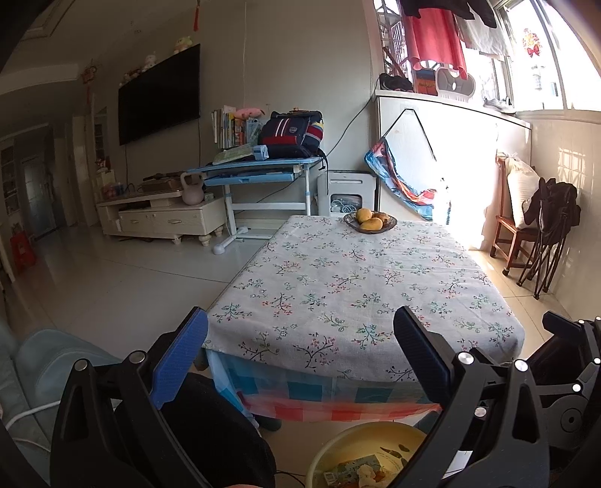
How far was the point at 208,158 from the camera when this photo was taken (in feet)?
5.600

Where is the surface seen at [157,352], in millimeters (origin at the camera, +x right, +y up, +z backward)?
(-54, -41, -69)

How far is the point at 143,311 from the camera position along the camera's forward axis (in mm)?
944

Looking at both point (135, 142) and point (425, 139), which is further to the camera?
point (135, 142)

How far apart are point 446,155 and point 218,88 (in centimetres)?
168.8

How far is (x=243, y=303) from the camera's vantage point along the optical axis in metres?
0.345

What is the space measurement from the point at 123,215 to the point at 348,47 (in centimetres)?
235.6

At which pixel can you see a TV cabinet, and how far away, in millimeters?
(162,218), 1587 millimeters

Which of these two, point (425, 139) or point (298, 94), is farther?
point (298, 94)

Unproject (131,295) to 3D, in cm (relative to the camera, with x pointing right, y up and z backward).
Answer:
(-96.3, -29.7, -105.4)

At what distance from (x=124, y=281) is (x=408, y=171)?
190.3 cm

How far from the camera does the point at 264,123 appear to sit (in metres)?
1.493

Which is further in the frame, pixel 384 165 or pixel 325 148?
pixel 325 148

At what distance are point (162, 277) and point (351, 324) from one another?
4.330 ft

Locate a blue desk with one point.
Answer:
(259, 169)

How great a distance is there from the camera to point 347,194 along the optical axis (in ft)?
4.557

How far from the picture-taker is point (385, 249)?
50.2cm

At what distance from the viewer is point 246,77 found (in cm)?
136.8

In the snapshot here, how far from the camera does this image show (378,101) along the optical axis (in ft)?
3.626
